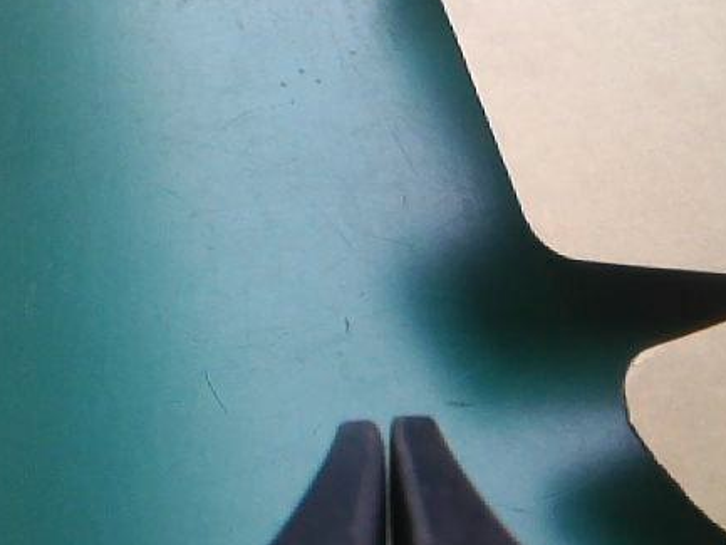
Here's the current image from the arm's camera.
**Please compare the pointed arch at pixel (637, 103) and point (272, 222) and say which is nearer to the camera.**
the pointed arch at pixel (637, 103)

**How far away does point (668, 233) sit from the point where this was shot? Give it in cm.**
26.5 centimetres

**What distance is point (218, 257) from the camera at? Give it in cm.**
32.8 centimetres

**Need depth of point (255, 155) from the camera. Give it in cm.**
36.4 centimetres

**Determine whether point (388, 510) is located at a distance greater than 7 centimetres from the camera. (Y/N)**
Y

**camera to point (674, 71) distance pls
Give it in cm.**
28.0 centimetres

